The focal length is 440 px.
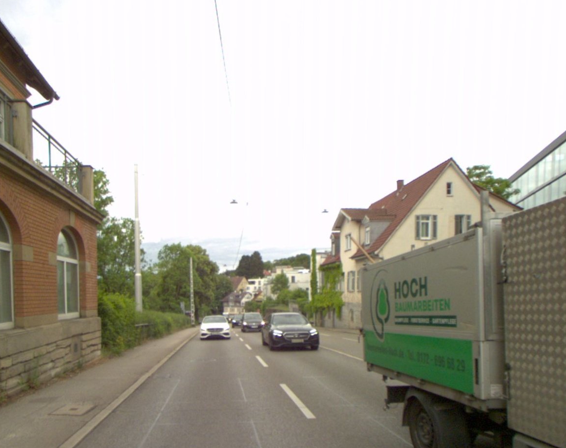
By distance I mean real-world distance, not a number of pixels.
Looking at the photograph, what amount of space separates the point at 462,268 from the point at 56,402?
702 cm

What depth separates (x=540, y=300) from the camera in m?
3.05

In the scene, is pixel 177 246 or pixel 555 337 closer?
pixel 555 337

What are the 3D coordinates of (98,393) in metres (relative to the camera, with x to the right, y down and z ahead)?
(-3.76, 3.38, 8.15)

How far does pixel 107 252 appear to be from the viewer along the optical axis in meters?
56.7

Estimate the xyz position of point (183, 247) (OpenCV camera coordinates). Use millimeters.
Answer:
(-17456, 3951, 75696)

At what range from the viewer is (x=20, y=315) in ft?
25.3

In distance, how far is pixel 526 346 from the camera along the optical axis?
3.18m

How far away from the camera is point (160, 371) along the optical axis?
11.8m

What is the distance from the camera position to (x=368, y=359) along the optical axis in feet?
17.7

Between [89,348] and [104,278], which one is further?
[104,278]

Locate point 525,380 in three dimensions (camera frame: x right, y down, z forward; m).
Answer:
(1.53, 1.01, 2.94)

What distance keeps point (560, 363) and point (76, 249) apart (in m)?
11.8

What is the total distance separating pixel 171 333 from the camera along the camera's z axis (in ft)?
104

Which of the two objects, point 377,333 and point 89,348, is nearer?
point 377,333

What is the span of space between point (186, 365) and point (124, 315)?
185 inches

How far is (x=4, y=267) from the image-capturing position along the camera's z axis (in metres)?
7.77

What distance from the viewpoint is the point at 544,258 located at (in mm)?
2944

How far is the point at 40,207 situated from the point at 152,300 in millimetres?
61586

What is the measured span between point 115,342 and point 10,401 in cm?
815

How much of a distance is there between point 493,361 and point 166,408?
18.7ft

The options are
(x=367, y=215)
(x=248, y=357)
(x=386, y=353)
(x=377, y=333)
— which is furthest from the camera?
(x=367, y=215)

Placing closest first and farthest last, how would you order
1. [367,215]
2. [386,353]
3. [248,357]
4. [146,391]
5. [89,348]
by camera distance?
[386,353], [146,391], [89,348], [248,357], [367,215]
